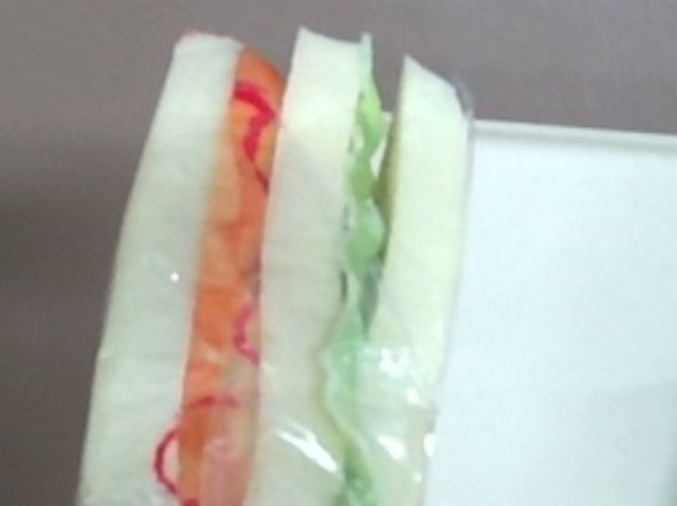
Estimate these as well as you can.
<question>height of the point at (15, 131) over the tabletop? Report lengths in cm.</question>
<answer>Its height is 0.0 centimetres.</answer>
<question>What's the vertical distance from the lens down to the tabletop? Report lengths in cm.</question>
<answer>The camera is at 39.6 centimetres.</answer>
